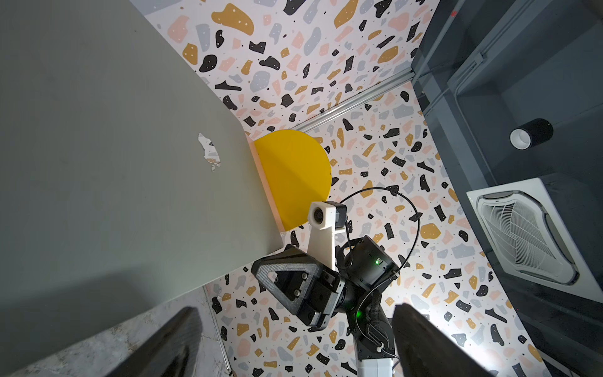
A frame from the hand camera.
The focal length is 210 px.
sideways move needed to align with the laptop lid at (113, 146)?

0.090 m left.

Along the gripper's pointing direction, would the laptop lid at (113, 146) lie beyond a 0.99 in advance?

Yes.

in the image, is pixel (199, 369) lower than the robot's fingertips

Yes.

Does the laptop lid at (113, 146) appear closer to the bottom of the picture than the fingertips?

No.

